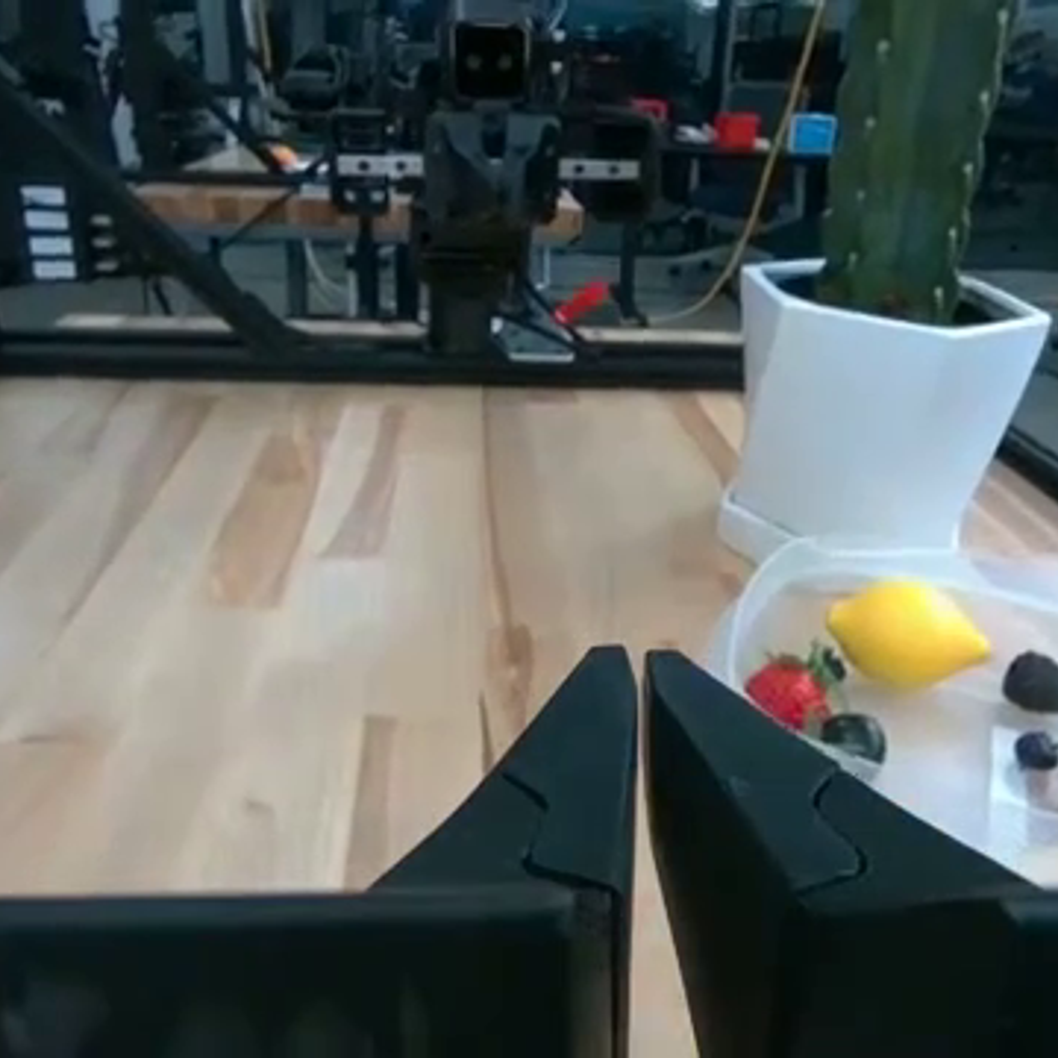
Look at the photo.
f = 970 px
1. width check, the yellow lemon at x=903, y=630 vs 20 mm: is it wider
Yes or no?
yes
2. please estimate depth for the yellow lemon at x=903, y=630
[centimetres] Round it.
39 cm
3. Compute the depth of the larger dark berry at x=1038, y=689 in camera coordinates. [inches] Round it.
15 in
